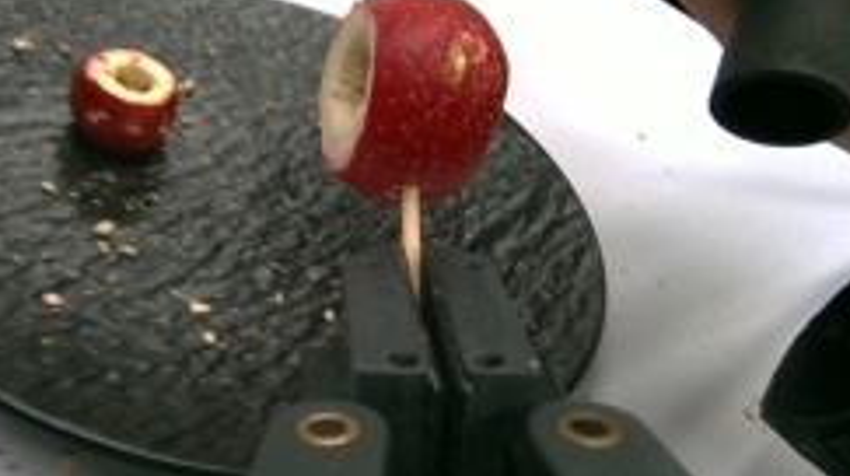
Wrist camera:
1. How wide do my fingers need to spread to hold the red cored fruit at pixel (120, 85), in centimetres?
2.9
2. Range to the red cored fruit at pixel (120, 85), in centimetres?
22.1
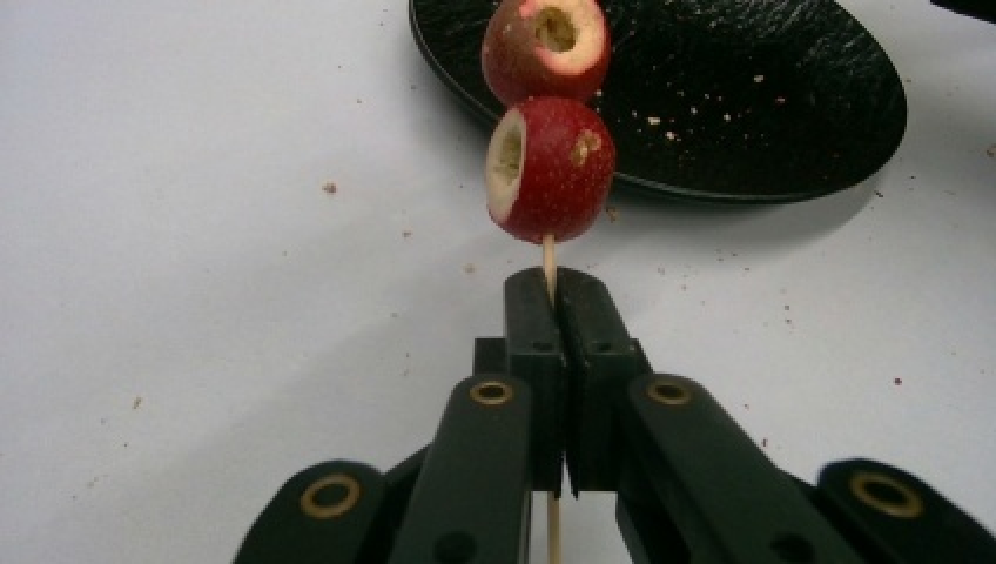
3. Range to the red cored fruit at pixel (550, 149), in centimetres?
8.4
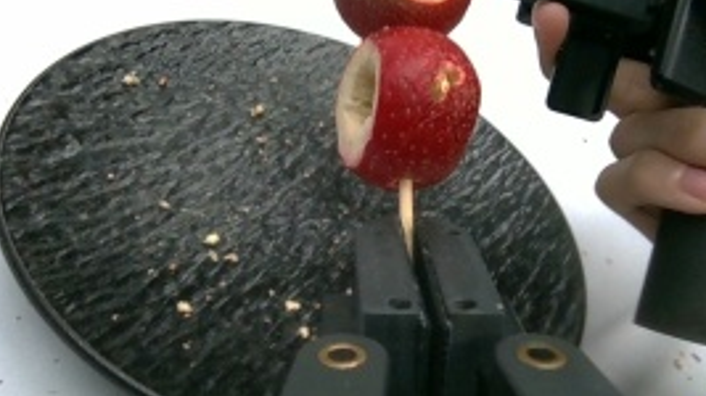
4. Range to the red cored fruit at pixel (408, 91), in centimetres?
8.9
